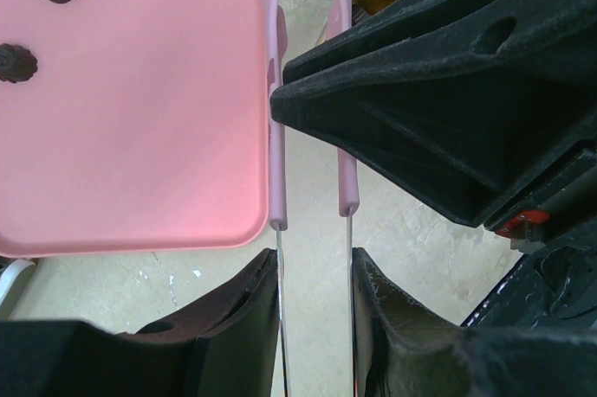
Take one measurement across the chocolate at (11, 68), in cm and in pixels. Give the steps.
Physical size: about 2.7 cm
Edge pixels: (11, 45), (11, 82)
Size in pixels = 82 - 45 = 37 px
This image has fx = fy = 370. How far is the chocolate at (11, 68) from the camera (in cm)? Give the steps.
Distance = focal length * physical size / size in pixels = 370 * 2.7 / 37 = 27.0 cm
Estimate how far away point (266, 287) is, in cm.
10.3
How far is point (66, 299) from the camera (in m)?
0.298
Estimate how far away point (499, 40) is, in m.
0.074
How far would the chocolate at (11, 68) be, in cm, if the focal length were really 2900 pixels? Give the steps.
Distance = focal length * physical size / size in pixels = 2900 * 2.7 / 37 = 211.6 cm
